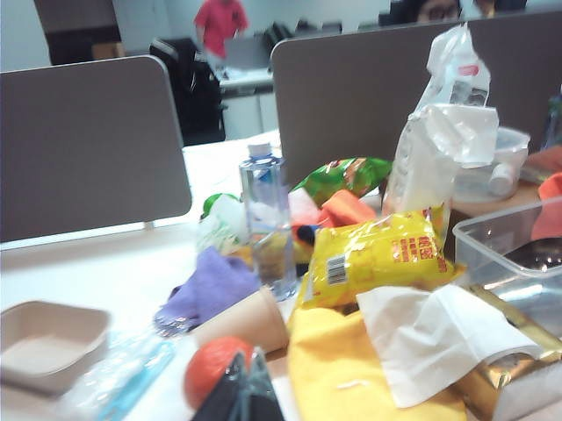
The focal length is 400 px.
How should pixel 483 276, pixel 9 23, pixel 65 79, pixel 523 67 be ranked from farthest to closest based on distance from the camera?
pixel 9 23, pixel 523 67, pixel 65 79, pixel 483 276

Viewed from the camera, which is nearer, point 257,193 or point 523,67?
point 257,193

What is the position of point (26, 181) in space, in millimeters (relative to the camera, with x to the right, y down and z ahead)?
(-508, -59, 778)

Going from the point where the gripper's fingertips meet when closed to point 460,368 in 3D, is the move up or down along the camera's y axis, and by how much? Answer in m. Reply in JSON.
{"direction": "down", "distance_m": 0.116}

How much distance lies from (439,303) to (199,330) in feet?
0.90

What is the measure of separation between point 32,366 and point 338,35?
0.71m

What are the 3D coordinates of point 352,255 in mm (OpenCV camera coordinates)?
(81, 56, 506)

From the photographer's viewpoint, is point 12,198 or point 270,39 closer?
point 12,198

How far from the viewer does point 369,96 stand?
2.614 ft

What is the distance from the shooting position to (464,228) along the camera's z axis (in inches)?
21.50

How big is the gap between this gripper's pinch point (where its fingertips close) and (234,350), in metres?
0.34

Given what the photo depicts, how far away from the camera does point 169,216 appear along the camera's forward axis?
0.87 metres

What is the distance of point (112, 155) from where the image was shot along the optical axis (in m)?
0.79

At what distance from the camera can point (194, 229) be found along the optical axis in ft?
2.83

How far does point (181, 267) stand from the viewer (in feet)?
2.36

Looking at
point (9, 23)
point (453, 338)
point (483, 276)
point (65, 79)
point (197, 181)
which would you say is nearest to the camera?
point (453, 338)

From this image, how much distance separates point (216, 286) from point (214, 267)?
0.03 m

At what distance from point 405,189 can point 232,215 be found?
0.28 m

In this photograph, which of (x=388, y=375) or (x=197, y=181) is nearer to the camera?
(x=388, y=375)

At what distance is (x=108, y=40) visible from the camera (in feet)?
9.86

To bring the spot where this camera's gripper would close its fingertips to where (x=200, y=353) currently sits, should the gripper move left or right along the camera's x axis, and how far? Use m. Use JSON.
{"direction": "left", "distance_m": 0.082}

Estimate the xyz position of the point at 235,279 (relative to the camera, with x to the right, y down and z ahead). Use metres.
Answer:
(-0.077, 0.099, 0.582)

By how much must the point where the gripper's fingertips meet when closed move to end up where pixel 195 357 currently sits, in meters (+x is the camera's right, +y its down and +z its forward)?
(-0.088, 0.114, 0.322)

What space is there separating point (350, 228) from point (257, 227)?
0.433 ft

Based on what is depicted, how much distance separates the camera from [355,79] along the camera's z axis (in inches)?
30.67

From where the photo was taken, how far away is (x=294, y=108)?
2.572 ft

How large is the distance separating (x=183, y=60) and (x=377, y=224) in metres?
3.00
